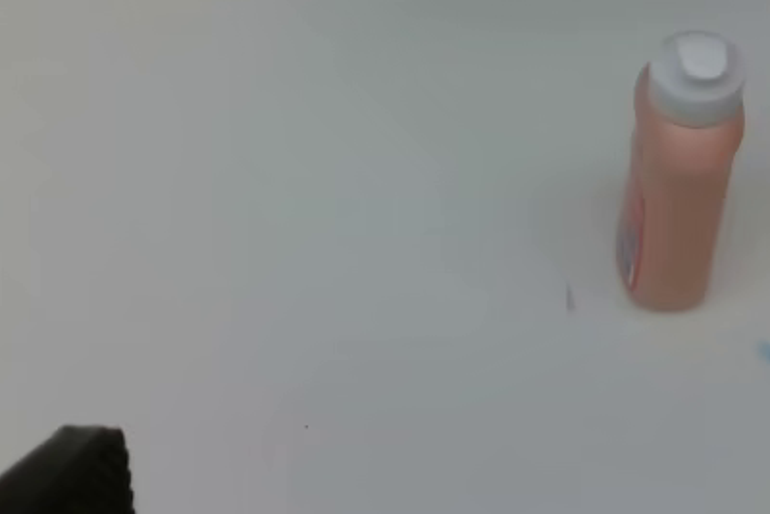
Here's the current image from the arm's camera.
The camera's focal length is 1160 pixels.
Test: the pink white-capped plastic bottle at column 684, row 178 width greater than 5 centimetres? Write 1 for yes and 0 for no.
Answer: 0
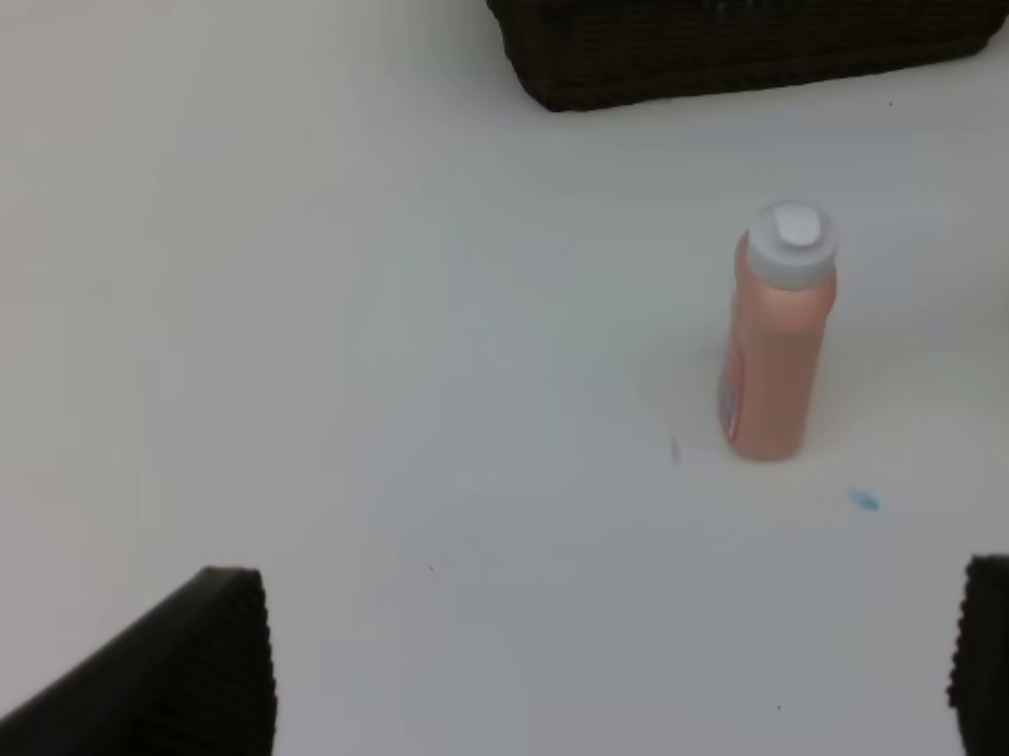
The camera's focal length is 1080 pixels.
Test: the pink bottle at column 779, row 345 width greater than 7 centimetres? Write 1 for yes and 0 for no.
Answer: 0
